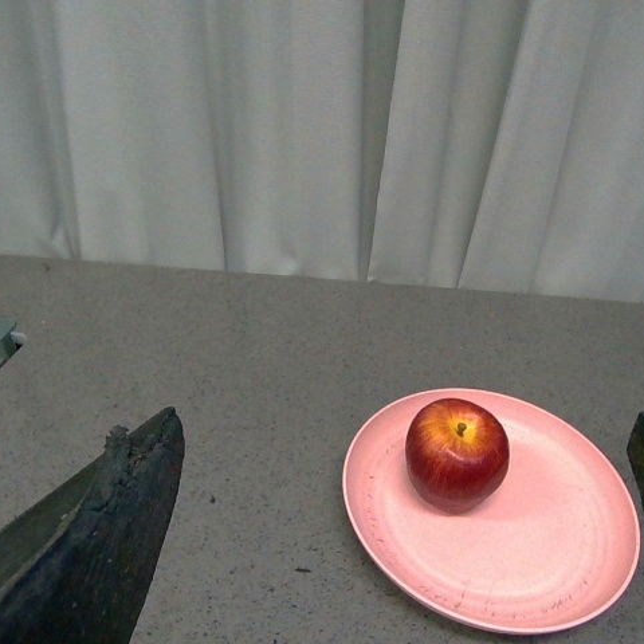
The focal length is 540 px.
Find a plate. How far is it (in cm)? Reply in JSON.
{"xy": [542, 557], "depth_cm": 39.4}
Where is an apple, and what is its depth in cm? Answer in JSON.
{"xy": [458, 452], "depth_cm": 38.8}
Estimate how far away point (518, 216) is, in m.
0.68
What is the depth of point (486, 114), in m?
0.62
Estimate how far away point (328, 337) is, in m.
0.62
